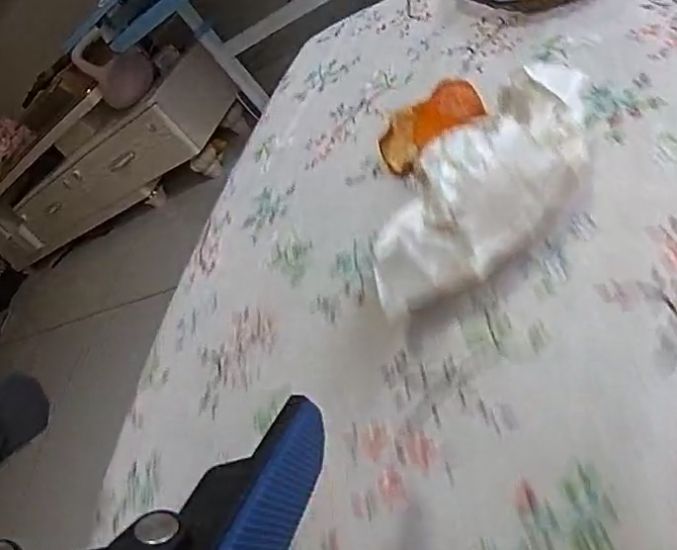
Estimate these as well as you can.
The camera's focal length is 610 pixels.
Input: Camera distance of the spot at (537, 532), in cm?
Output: 14.1
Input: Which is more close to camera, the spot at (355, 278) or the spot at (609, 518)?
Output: spot at (609, 518)
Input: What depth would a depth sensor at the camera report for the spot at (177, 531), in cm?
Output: 7.9
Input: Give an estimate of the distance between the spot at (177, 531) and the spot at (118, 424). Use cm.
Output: 134.2
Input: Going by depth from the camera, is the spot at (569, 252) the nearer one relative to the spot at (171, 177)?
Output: Yes
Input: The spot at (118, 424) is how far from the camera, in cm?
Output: 129.3
